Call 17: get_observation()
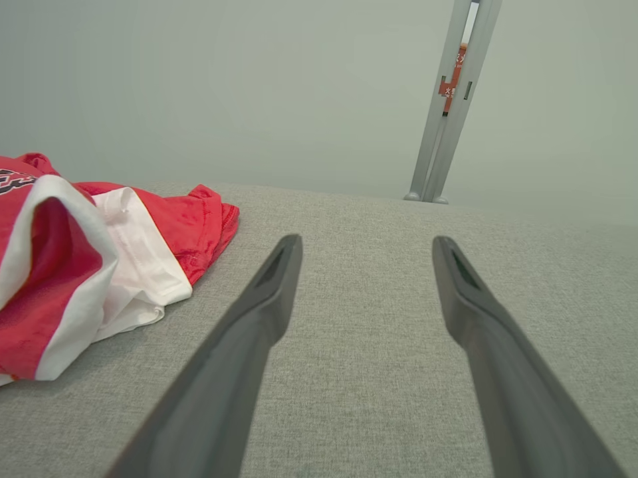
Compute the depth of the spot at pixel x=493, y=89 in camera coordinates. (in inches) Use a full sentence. The camera is separated from the spot at pixel x=493, y=89 by 23.6 inches.
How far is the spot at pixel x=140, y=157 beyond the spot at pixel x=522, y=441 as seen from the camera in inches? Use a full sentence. The offset in depth of the spot at pixel x=140, y=157 relative to the spot at pixel x=522, y=441 is 27.3 inches.
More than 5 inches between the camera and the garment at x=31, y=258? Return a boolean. True
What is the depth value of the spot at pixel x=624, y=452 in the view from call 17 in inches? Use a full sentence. Along the camera's viewing axis, the spot at pixel x=624, y=452 in the view from call 17 is 7.1 inches out.
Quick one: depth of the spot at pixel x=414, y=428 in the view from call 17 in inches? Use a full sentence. The estimated depth of the spot at pixel x=414, y=428 in the view from call 17 from the camera is 7.6 inches.
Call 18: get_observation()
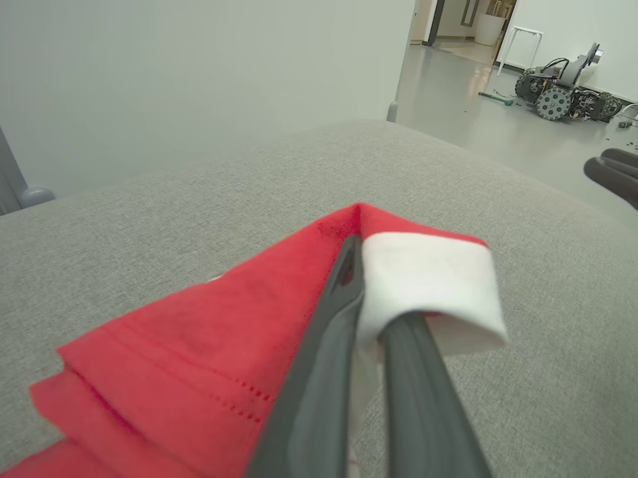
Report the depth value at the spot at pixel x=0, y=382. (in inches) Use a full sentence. The depth of the spot at pixel x=0, y=382 is 6.3 inches.
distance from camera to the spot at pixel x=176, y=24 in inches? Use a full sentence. The range from the camera to the spot at pixel x=176, y=24 is 20.4 inches.
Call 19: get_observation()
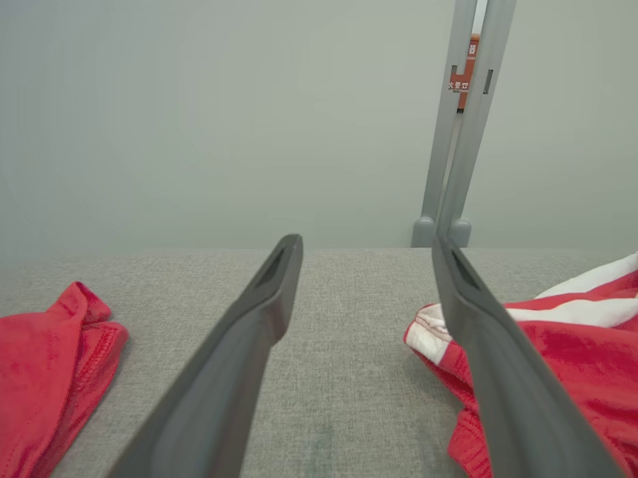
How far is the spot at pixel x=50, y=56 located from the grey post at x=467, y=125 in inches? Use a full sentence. distance from the spot at pixel x=50, y=56 to the grey post at x=467, y=125 is roughly 24.5 inches
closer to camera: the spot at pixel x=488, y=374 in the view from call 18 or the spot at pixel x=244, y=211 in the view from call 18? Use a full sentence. Between the spot at pixel x=488, y=374 in the view from call 18 and the spot at pixel x=244, y=211 in the view from call 18, the one that comes first in depth is the spot at pixel x=488, y=374 in the view from call 18.
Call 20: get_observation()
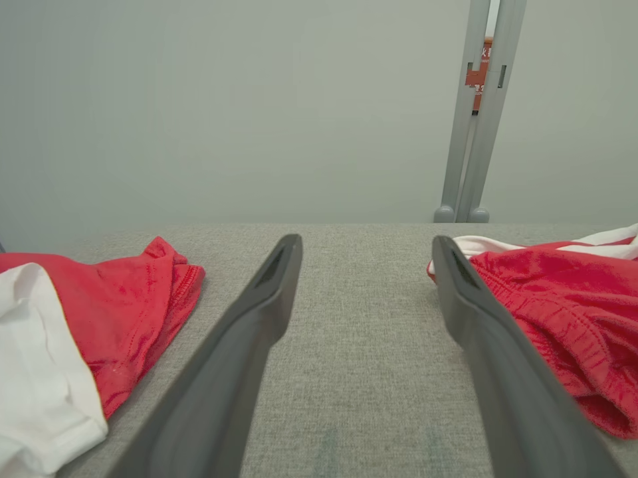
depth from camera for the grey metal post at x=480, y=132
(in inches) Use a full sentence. Looking through the camera, the grey metal post at x=480, y=132 is about 21.0 inches away.
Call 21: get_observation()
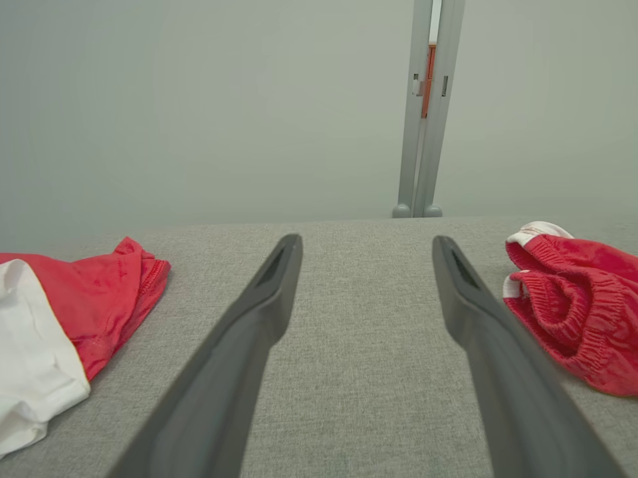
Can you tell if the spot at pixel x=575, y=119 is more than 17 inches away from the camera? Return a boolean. True
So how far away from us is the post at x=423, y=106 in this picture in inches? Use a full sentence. The camera is separated from the post at x=423, y=106 by 22.8 inches.
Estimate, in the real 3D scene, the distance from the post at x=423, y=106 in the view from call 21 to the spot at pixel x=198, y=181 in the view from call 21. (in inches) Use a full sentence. The 3D distance between the post at x=423, y=106 in the view from call 21 and the spot at pixel x=198, y=181 in the view from call 21 comes to 18.2 inches.
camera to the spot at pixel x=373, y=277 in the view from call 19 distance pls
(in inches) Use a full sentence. The estimated depth of the spot at pixel x=373, y=277 in the view from call 19 from the camera is 10.5 inches.
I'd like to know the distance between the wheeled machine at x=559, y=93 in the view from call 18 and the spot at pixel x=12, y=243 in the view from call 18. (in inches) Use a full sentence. The distance of the wheeled machine at x=559, y=93 in the view from call 18 from the spot at pixel x=12, y=243 in the view from call 18 is about 127.2 inches.
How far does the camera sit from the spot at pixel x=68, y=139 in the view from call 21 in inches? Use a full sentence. Along the camera's viewing axis, the spot at pixel x=68, y=139 in the view from call 21 is 24.9 inches out.
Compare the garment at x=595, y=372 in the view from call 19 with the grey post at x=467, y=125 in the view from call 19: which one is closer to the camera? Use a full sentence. When the garment at x=595, y=372 in the view from call 19 and the grey post at x=467, y=125 in the view from call 19 are compared by distance to the camera, the closer is the garment.
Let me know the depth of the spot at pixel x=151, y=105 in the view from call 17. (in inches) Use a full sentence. The distance from the camera to the spot at pixel x=151, y=105 in the view from call 17 comes out to 26.7 inches.
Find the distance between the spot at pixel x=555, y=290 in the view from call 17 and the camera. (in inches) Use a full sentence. In camera coordinates, the spot at pixel x=555, y=290 in the view from call 17 has a depth of 11.5 inches.
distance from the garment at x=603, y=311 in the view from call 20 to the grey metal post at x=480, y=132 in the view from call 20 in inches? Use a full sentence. Measured in 3D, the distance from the garment at x=603, y=311 in the view from call 20 to the grey metal post at x=480, y=132 in the view from call 20 is 18.9 inches.
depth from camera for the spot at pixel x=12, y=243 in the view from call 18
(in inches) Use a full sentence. The spot at pixel x=12, y=243 in the view from call 18 appears at a camera distance of 9.4 inches.
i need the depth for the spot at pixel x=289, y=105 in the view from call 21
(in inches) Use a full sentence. The z-distance from the camera to the spot at pixel x=289, y=105 in the view from call 21 is 23.1 inches.
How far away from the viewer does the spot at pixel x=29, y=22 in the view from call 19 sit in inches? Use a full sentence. Looking through the camera, the spot at pixel x=29, y=22 in the view from call 19 is about 17.8 inches away.
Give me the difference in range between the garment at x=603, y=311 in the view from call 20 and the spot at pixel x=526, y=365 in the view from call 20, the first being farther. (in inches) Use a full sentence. From the camera, the garment at x=603, y=311 in the view from call 20 is more distant than the spot at pixel x=526, y=365 in the view from call 20 by 3.1 inches.
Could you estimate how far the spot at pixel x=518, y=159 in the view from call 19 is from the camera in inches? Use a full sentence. The camera is separated from the spot at pixel x=518, y=159 in the view from call 19 by 20.1 inches.
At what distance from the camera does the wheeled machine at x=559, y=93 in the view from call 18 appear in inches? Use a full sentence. The depth of the wheeled machine at x=559, y=93 in the view from call 18 is 92.2 inches.
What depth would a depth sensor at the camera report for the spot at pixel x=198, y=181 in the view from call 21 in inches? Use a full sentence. The distance from the camera to the spot at pixel x=198, y=181 in the view from call 21 comes out to 26.4 inches.
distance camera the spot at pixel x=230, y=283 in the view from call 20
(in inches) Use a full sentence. Judging by eye, the spot at pixel x=230, y=283 in the view from call 20 is 10.3 inches from the camera.
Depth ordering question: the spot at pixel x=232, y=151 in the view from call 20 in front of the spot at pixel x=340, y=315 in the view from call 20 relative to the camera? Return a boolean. False
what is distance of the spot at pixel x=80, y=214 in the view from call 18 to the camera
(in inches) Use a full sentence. The depth of the spot at pixel x=80, y=214 in the view from call 18 is 10.7 inches.
